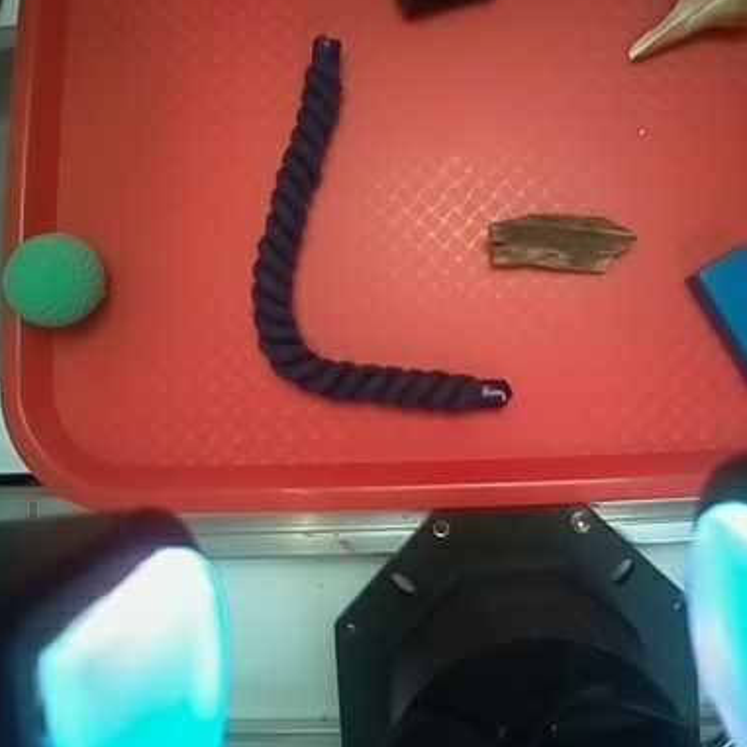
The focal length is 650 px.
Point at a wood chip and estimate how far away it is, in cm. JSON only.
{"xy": [559, 246], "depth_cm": 27.0}
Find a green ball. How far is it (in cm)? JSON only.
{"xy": [55, 281], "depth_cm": 25.2}
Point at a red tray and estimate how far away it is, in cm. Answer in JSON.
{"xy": [459, 475], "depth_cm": 26.7}
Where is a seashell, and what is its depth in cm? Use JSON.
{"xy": [712, 4], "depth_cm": 28.1}
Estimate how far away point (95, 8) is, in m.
0.289
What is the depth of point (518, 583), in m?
0.244
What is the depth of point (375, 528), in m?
0.269
